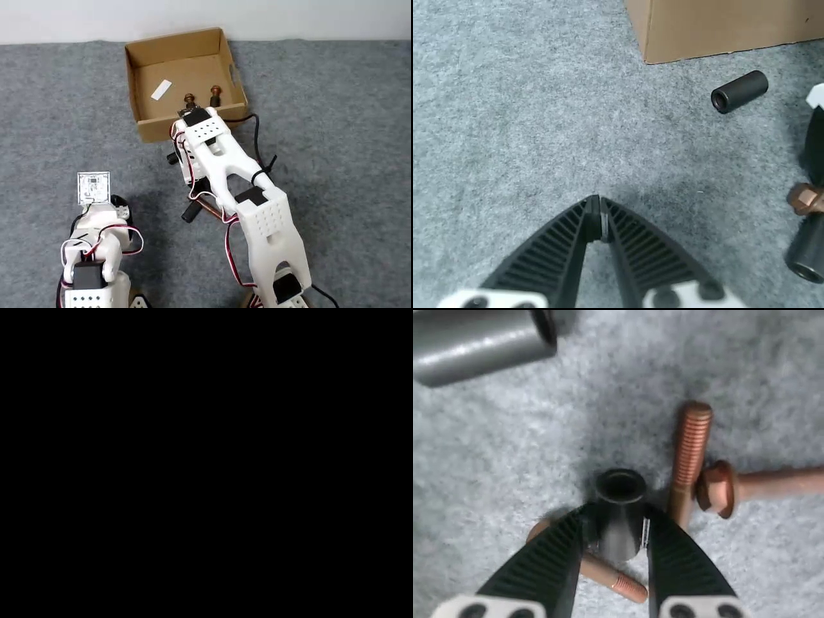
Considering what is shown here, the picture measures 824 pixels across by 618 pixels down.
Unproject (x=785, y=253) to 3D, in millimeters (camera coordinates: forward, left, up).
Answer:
(165, -95, -56)

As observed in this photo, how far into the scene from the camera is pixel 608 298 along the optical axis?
15.5 cm

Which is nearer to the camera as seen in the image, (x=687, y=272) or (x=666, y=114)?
(x=687, y=272)

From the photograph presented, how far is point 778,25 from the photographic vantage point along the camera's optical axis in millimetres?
207

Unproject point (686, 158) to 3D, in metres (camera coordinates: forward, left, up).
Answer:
(0.189, -0.045, -0.003)

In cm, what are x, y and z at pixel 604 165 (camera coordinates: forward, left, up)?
(18.6, 0.9, -0.7)

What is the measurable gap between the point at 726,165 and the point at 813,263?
6.9 centimetres

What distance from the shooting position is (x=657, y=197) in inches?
7.01

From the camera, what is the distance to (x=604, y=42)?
231mm

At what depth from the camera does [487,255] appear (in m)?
0.163

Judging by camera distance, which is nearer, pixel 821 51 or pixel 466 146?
pixel 466 146

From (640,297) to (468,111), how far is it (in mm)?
181

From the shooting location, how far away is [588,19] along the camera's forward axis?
0.241 m

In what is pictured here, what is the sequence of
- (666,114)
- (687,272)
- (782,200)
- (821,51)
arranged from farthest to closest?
(821,51) > (666,114) > (782,200) > (687,272)

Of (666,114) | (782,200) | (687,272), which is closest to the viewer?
(687,272)

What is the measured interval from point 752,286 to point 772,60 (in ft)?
0.539

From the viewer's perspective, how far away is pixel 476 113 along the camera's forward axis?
202mm

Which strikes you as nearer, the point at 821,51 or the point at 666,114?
the point at 666,114

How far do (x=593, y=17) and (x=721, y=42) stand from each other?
4.17 inches

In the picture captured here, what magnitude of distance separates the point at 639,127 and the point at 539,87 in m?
0.079

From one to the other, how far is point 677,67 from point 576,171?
11.1 cm

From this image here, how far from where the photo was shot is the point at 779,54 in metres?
0.226

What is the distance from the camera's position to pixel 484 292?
0.072 metres
